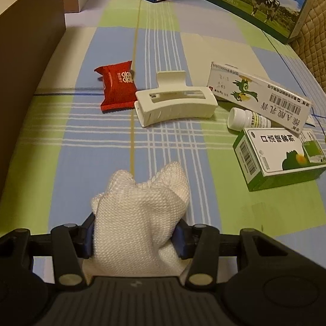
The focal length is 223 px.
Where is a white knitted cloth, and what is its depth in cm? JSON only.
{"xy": [138, 211], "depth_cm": 11.0}
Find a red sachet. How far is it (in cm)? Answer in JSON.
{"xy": [117, 87], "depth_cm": 23.0}
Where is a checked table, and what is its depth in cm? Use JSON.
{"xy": [88, 158], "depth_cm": 20.2}
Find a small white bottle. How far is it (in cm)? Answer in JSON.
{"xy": [246, 119], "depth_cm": 21.3}
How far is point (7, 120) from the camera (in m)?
0.180
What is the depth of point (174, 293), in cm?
5.5
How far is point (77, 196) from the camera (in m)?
0.182
